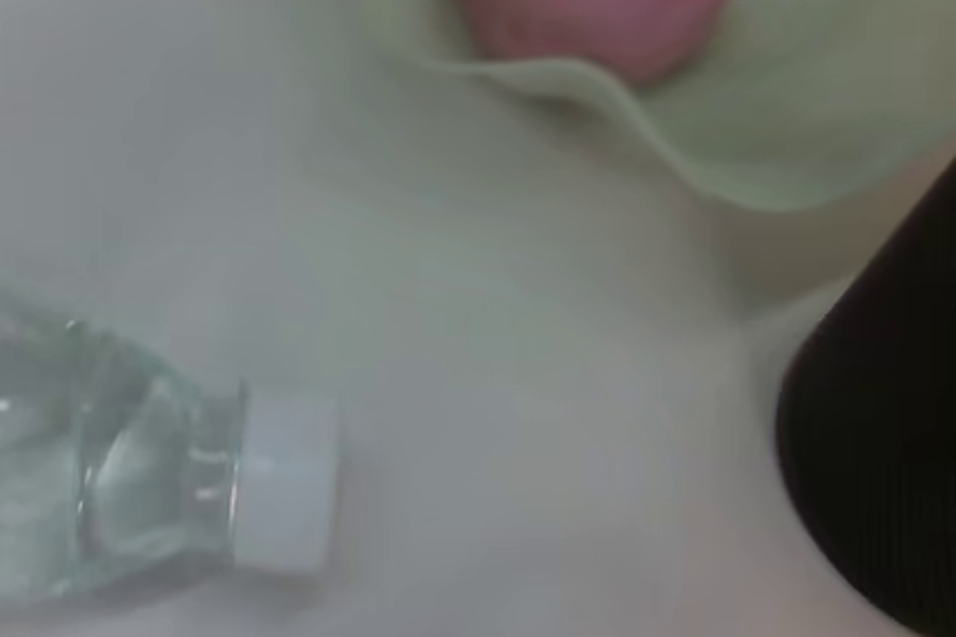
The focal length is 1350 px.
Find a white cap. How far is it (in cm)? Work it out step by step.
Location: (288, 462)
Opposite edges: (280, 573), (292, 398)
Size in pixels = √((292 − 280)² + (573 − 398)²) = 175 px
True size ≈ 3.1 cm
Distance = focal length × true size ÷ size in pixels = 1350 × 3.1 ÷ 175 = 23.9 cm
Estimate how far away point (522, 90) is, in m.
0.314
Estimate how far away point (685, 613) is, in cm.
26.0
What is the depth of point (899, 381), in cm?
22.6
